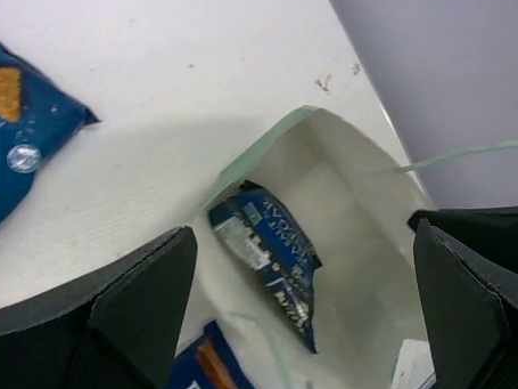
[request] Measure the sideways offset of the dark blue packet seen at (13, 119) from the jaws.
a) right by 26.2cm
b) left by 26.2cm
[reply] b)
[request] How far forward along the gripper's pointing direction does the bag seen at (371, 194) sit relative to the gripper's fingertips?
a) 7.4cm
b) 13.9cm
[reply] b)
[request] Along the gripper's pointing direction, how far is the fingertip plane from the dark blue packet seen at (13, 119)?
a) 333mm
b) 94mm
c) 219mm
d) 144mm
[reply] c)
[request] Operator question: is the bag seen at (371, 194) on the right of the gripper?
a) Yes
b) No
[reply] a)
